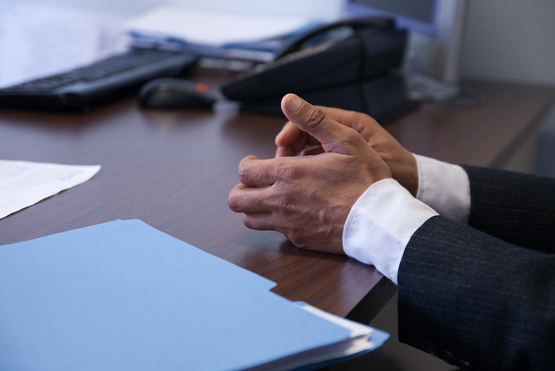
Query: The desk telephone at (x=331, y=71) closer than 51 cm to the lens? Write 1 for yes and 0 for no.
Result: 0
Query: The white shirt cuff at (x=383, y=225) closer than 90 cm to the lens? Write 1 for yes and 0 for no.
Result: 1
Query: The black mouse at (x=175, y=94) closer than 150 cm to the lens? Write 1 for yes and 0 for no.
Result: 1
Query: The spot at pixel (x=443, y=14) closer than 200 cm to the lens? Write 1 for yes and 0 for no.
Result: 1
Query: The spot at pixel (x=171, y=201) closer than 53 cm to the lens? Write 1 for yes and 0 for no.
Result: 0
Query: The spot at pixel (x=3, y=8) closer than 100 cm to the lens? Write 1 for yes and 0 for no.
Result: 0
